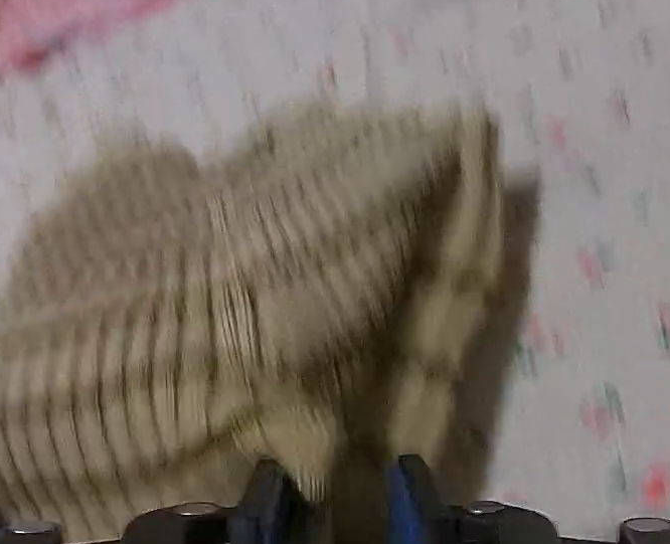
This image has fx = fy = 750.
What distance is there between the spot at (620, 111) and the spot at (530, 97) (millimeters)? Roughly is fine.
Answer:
roughly 44 millimetres
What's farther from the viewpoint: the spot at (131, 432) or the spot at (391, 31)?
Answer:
the spot at (391, 31)
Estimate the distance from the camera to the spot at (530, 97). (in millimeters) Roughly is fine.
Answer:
roughly 300 millimetres
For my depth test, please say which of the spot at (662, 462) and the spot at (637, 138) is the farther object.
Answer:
the spot at (637, 138)
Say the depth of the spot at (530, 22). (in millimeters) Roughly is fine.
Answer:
roughly 334 millimetres
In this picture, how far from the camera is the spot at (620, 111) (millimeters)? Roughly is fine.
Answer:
roughly 268 millimetres
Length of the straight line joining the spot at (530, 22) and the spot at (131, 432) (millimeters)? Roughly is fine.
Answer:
roughly 266 millimetres
